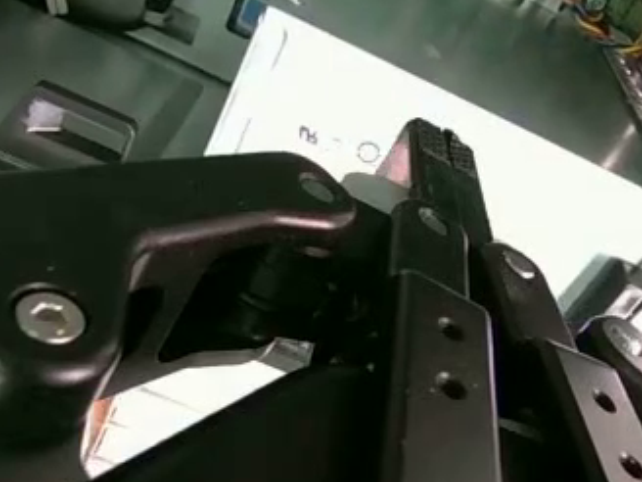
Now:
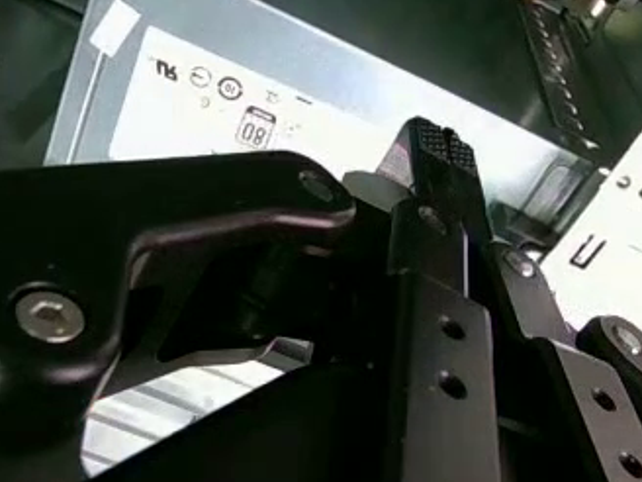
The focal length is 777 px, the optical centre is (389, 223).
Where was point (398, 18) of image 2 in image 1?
[515, 78]
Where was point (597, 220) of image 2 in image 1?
out of view
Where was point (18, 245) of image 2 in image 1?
on the gripper
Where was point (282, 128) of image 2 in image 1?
hidden
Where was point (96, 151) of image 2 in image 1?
hidden
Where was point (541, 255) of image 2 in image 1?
out of view
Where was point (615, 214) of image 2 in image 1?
out of view
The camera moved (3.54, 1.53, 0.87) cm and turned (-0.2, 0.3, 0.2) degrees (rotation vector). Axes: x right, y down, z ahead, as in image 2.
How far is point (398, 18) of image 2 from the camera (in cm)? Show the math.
Same point in image 1: (515, 78)
Lens distortion: small
Corrected for the turn = (515, 78) rotated by (0.2, -0.3, -0.2) degrees = (510, 75)
Parallax in x = 510 − 398 = 112 px
Pixels from centre = 510 − 389 = 121 px
Depth = (focal length × move right − pixels from centre × move ahead) ÷ parallax = (777 × 3.54 − 121 × 0.87) ÷ 112 = (2750.58 − 105.27) ÷ 112 = 2645.31 ÷ 112 = 23.6 cm
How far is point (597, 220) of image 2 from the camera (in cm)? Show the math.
Same point in image 1: out of view, so can't triangulate
Depth by eye ≈ 20.7 cm
